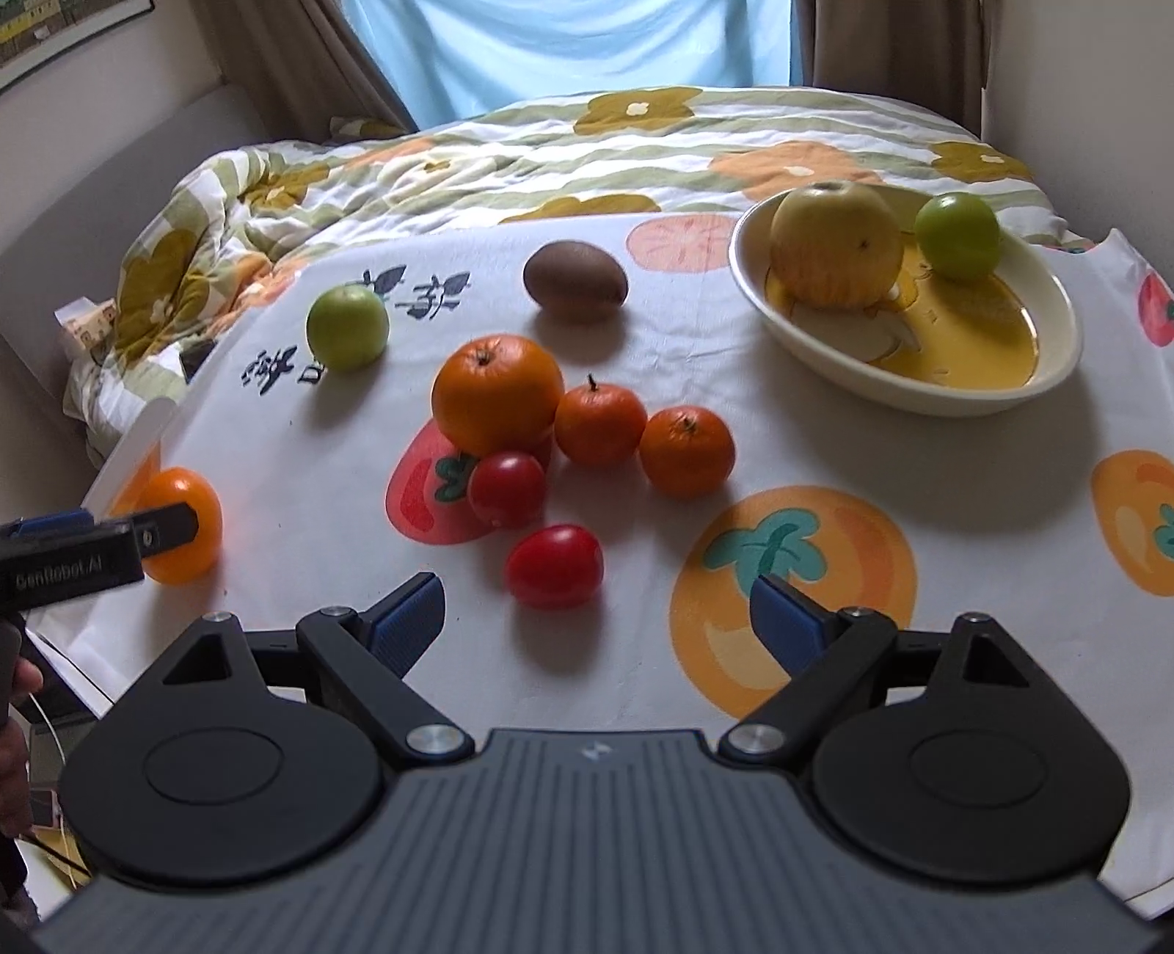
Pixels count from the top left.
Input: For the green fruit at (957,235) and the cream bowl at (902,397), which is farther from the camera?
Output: green fruit
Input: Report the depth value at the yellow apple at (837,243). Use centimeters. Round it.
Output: 22
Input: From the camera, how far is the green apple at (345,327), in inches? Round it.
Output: 11
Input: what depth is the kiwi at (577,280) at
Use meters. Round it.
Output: 0.28
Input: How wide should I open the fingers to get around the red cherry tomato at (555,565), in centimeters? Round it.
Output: 4
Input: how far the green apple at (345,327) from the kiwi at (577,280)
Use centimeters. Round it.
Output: 14
